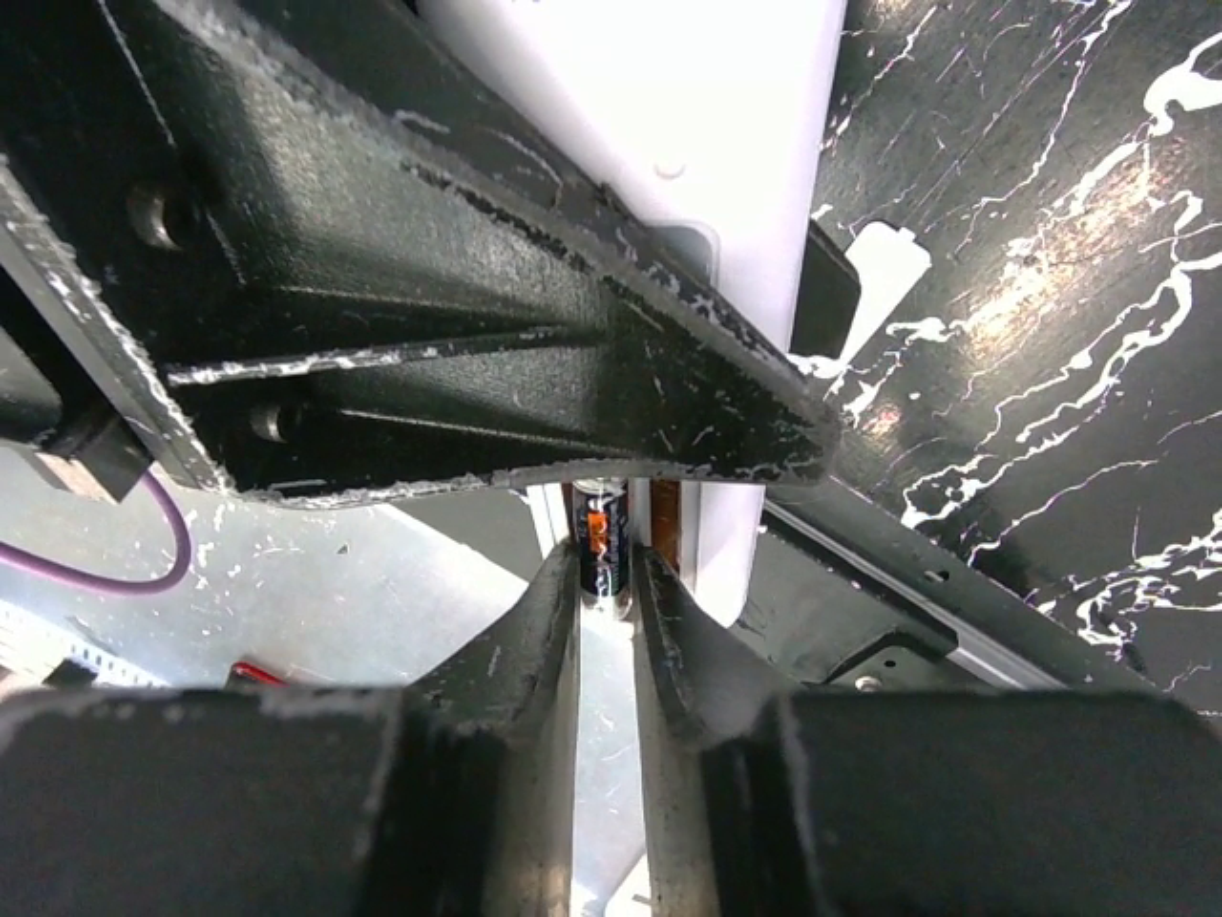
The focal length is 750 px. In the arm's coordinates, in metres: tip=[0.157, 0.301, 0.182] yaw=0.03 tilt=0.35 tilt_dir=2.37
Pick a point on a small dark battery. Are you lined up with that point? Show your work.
Small dark battery: pixel (600, 501)
Where the gripper would land: (609, 563)
Gap right in the picture ≈ 0.002 m
Gap up in the picture ≈ 0.024 m
Picture right, in the arm's axes = (cos(yaw), sin(yaw)) = (cos(0.03), sin(0.03)) = (1.000, 0.030)
Picture up, in the arm's axes = (-sin(yaw), cos(yaw)) = (-0.030, 1.000)
Move = gap right · picture right + gap up · picture up = 0.002 · (1.000, 0.030) + 0.024 · (-0.030, 1.000) = (0.001, 0.024) m
New position = tip + move = (0.157, 0.301) + (0.001, 0.024) = (0.158, 0.325) m
Length of the move = √(0.001² + 0.024²) = 0.024 m
Lined up (within 0.02 m)? 0.024 ≥ 0.02, so no
